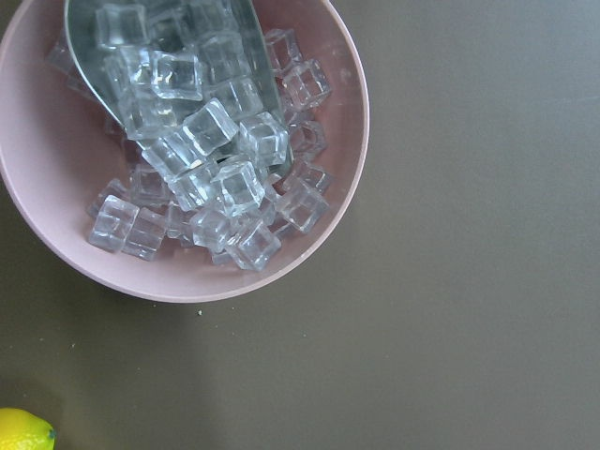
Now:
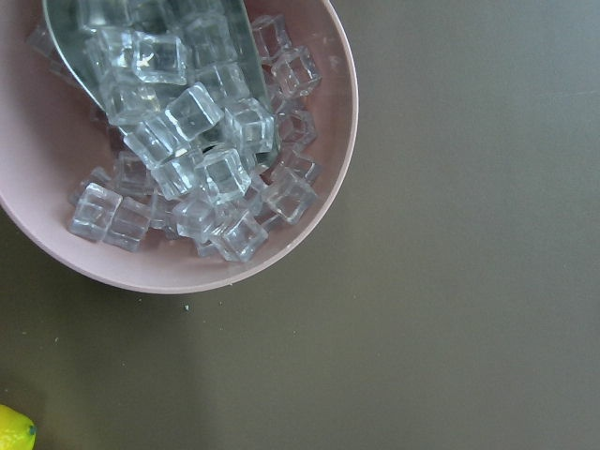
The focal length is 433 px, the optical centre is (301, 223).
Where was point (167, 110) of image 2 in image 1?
[185, 125]
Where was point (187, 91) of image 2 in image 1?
[205, 108]
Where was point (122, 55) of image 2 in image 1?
[139, 71]
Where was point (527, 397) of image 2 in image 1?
[532, 396]
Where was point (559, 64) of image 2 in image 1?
[562, 71]
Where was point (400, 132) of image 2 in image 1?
[407, 140]
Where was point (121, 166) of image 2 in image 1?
[138, 178]
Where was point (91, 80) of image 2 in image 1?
[110, 96]
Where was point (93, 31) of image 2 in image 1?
[111, 49]
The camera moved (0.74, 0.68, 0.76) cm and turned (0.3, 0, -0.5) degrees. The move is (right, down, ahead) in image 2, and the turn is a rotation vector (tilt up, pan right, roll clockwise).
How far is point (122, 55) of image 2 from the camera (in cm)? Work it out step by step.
In image 1: (139, 71)
Lens distortion: small
Corrected for the turn = (139, 71) rotated by (-0.3, 0, 0.5) degrees = (141, 72)
Parallax in x = 141 - 122 = 19 px
Pixels from centre = 141 - 301 = -160 px
Depth = (focal length × move right - pixels from centre × move ahead) / parallax = (433 × 0.74 - (-160) × 0.76) / 19 = (320.42 - (-121.6)) / 19 = 442.02 / 19 = 23.3 cm
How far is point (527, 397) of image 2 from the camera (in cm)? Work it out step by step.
In image 1: (532, 396)
Lens distortion: small
Corrected for the turn = (532, 396) rotated by (-0.3, 0, 0.5) degrees = (531, 401)
Parallax in x = 531 - 527 = 4 px, too small to triangulate
Estimated depth ≈ 36.0 cm
